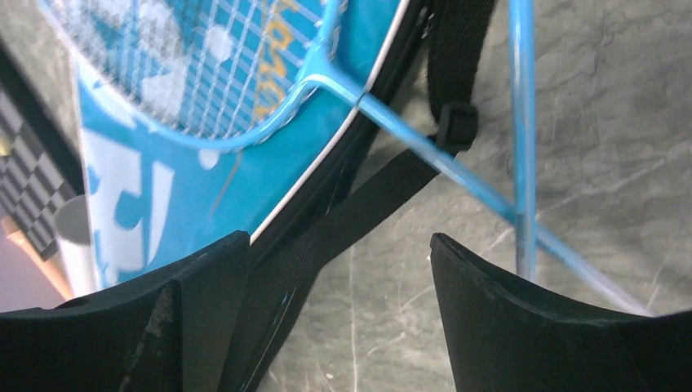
What forward advance puts the fingertips level with the bag seen at (x=138, y=180)?
(A) 686 mm (B) 331 mm (C) 160 mm (D) 77 mm
=> (D)
So how far away from us is the black strap seen at (x=359, y=213) in this picture?
(A) 674 mm (B) 84 mm (C) 337 mm (D) 169 mm
=> (D)
left or right for the racket shafts seen at (x=440, y=159)
(A) right (B) left
=> (A)
Estimate how much forward motion is left before the fingertips come level with the racket shafts seen at (x=440, y=159).
=> 23 mm
To center the gripper on the bag seen at (x=138, y=180), go left or right?
(A) left (B) right
=> (A)
